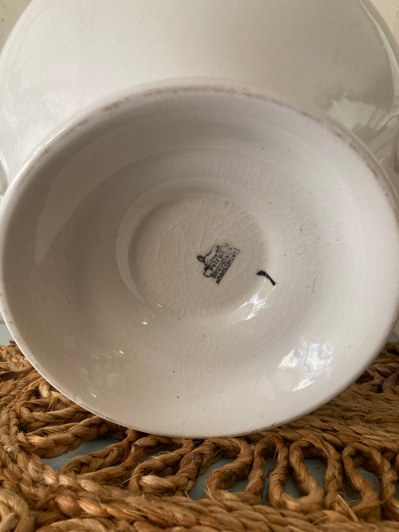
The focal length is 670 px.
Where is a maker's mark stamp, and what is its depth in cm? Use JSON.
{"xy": [218, 261], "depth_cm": 24.1}
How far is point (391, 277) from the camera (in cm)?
21.6
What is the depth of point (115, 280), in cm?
24.5
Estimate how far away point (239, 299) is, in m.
0.248
